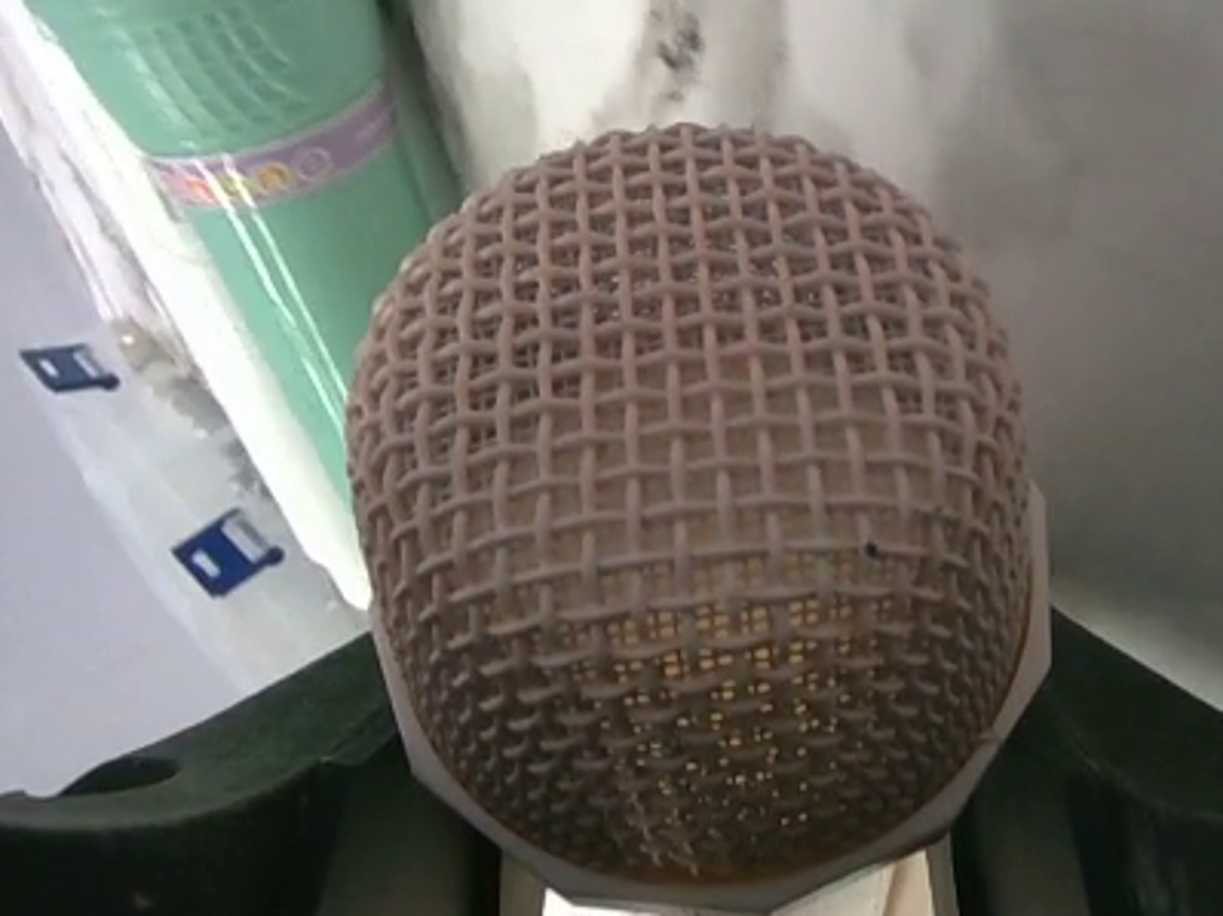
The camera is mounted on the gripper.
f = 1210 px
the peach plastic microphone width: 0.05 m.
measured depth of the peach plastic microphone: 0.08 m.
